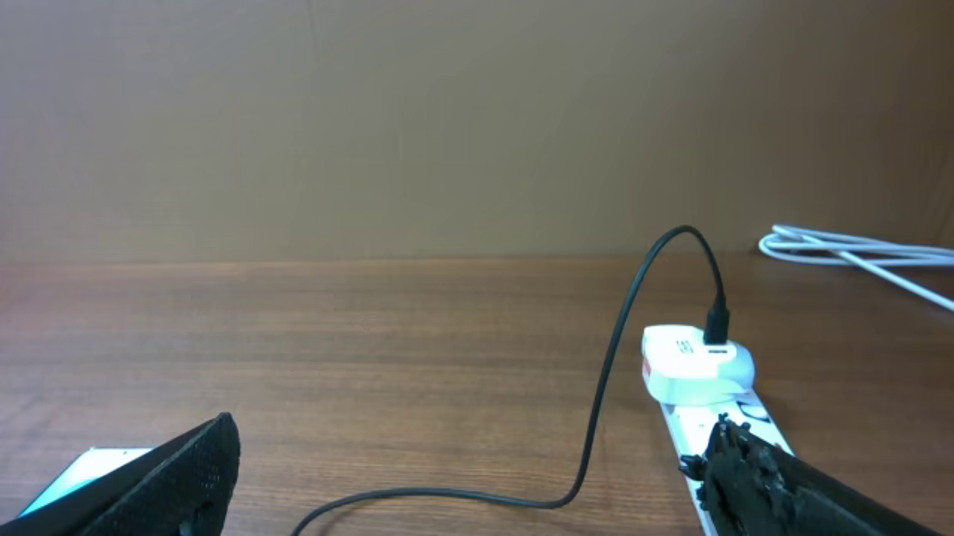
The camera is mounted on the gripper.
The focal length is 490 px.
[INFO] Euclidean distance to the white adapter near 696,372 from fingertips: 10.6 in
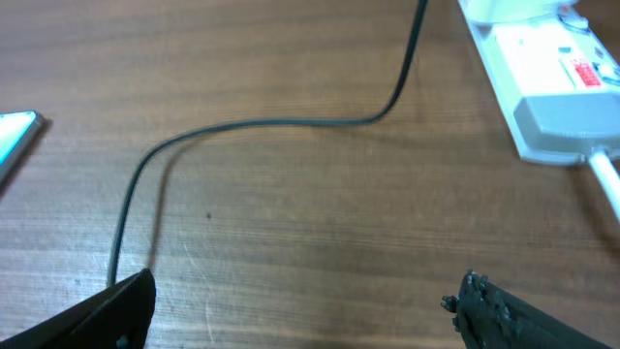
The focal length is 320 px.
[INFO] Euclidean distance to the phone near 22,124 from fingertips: 11.6 in
